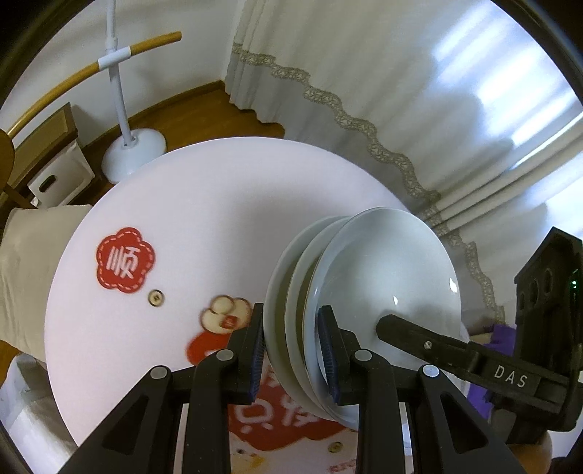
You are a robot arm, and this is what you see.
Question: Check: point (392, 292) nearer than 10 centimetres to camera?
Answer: no

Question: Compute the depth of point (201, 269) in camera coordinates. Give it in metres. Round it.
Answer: Somewhere near 0.24 metres.

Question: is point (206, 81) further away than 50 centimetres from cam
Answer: yes

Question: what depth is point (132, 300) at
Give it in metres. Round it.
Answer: Looks like 0.20 metres.

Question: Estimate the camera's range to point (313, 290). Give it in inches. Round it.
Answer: It's 4 inches away.

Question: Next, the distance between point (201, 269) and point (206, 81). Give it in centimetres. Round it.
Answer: It's about 157 centimetres.

